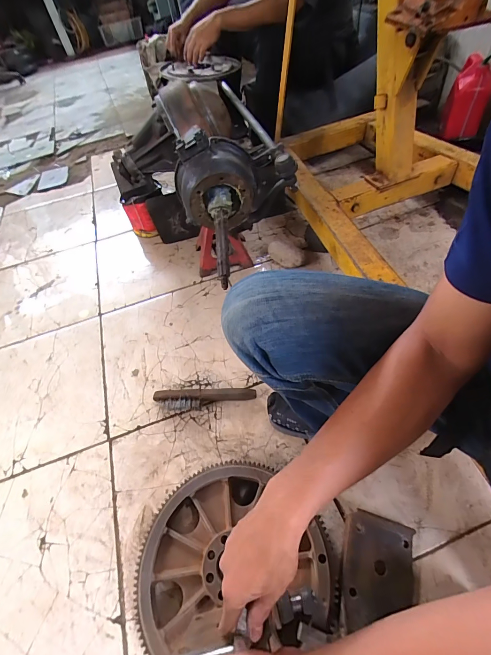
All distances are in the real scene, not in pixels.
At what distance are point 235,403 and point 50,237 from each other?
1029mm

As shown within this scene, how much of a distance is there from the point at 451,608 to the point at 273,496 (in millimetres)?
148

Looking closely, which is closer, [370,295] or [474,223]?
[474,223]

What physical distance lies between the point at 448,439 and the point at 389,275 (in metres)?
0.396

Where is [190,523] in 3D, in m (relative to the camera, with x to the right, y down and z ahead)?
(-0.103, 0.366, 0.606)

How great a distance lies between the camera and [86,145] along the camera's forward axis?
168.3cm

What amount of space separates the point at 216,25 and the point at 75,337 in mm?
948

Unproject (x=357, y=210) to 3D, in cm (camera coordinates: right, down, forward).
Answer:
(32.9, -34.5, 92.8)

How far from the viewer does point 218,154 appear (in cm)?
65.6

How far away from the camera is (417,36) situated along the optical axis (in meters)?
0.616

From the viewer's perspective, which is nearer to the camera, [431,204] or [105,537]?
[105,537]

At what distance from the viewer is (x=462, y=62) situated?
124.0 cm

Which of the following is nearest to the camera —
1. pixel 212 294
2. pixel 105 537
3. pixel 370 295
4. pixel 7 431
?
pixel 370 295

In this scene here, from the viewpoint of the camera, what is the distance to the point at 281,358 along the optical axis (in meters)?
0.343

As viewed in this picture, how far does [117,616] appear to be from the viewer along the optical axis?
538 millimetres

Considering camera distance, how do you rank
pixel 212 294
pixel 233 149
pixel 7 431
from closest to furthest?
pixel 233 149
pixel 7 431
pixel 212 294

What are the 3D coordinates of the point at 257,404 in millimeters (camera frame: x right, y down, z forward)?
(29, 175, 729)

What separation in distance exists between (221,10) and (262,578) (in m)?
1.148

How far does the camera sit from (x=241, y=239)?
1.060 meters

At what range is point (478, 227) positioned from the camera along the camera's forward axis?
0.821ft

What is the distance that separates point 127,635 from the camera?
0.524 metres

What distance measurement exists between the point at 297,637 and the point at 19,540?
0.533 m
